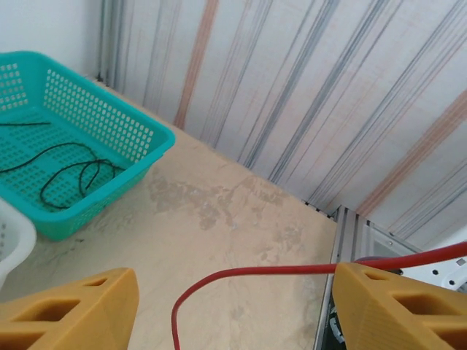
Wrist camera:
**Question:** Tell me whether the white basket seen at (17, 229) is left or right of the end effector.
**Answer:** left

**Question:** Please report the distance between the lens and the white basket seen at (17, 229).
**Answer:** ~29.4 cm

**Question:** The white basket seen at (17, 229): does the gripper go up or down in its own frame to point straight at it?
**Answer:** down

